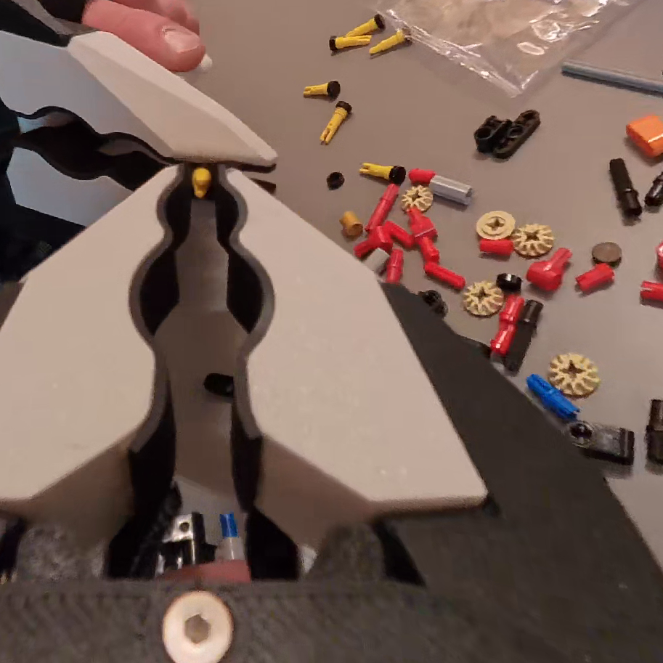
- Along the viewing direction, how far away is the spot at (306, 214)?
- approximately 269 millimetres
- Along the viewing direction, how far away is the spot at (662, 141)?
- approximately 215 millimetres
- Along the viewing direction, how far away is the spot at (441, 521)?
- approximately 71 millimetres
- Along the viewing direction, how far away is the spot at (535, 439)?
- approximately 81 millimetres
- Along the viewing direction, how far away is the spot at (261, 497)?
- approximately 80 millimetres
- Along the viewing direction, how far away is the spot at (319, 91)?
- approximately 299 millimetres
